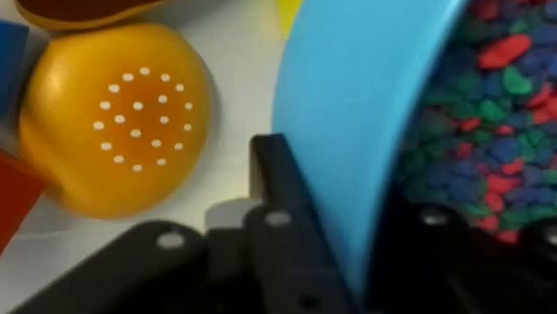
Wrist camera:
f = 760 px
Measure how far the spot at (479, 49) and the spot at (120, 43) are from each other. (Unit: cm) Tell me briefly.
The straight-line distance between the spot at (479, 49) and the spot at (120, 43) is 11.2 cm.
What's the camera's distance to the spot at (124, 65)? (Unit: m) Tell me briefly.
The spot at (124, 65) is at a depth of 0.239 m.
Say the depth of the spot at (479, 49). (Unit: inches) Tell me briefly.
The range from the camera to the spot at (479, 49) is 7.3 in.
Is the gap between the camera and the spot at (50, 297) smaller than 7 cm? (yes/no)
No
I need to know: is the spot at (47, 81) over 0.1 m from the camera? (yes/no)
Yes
